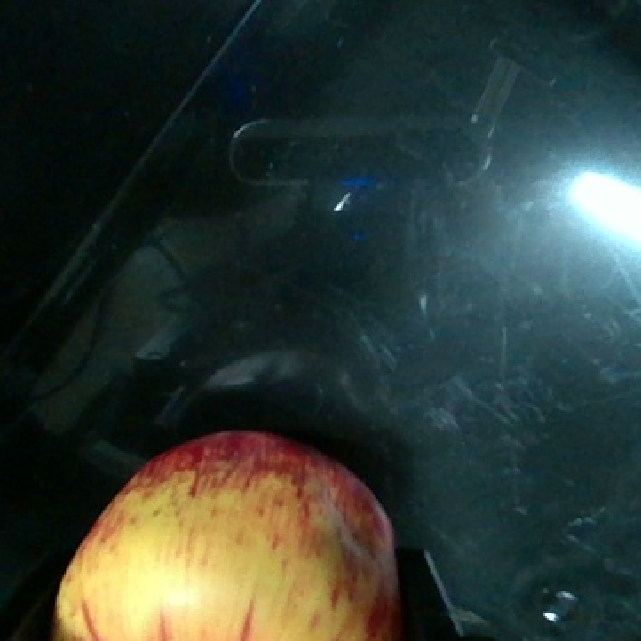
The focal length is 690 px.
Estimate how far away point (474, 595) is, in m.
0.17
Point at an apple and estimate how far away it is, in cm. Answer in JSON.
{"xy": [226, 602], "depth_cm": 11.6}
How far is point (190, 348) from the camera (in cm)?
16.7
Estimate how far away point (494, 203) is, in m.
0.15
